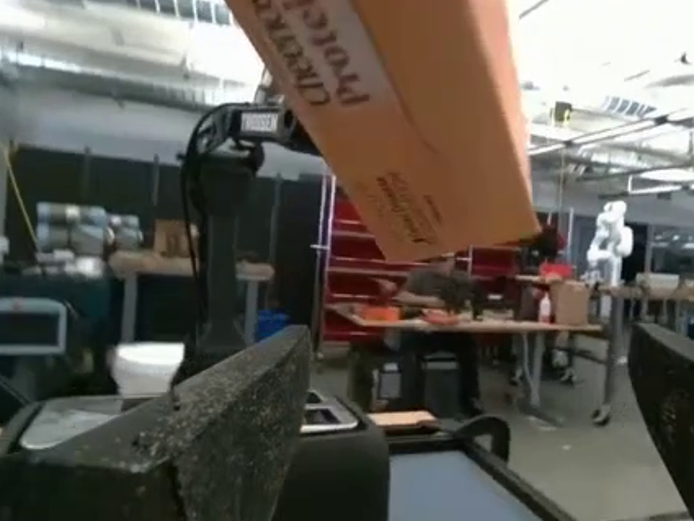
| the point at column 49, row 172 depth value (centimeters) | 413.1 |
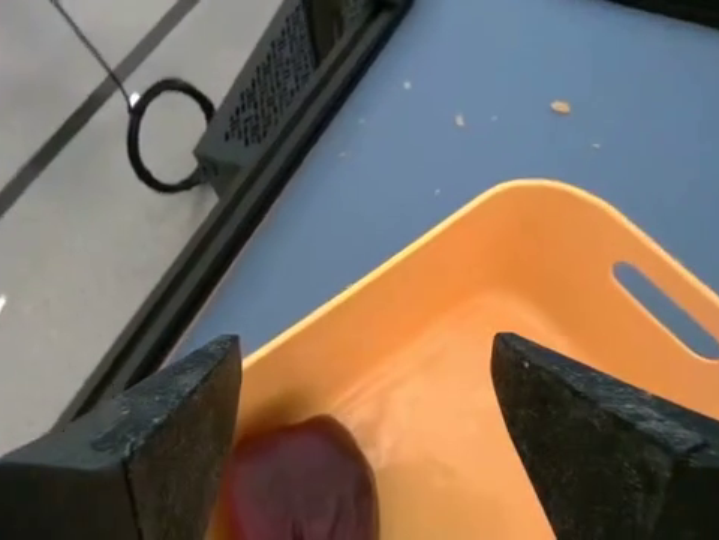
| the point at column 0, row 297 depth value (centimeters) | 120.3 |
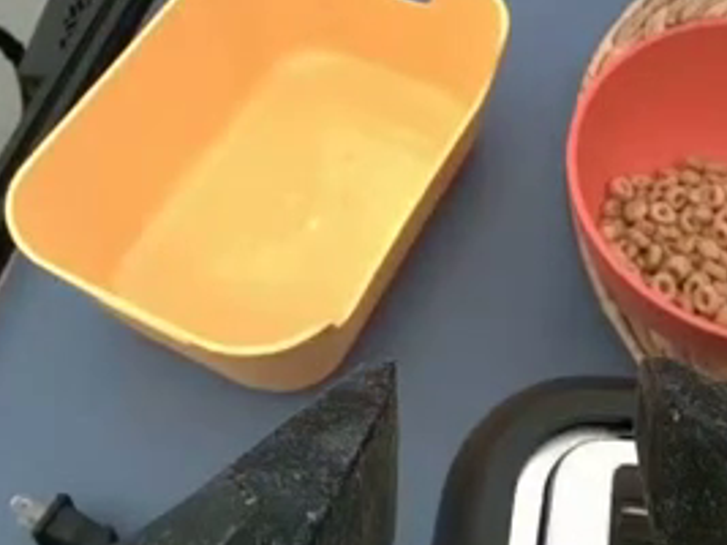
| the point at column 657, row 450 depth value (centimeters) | 9.7 |
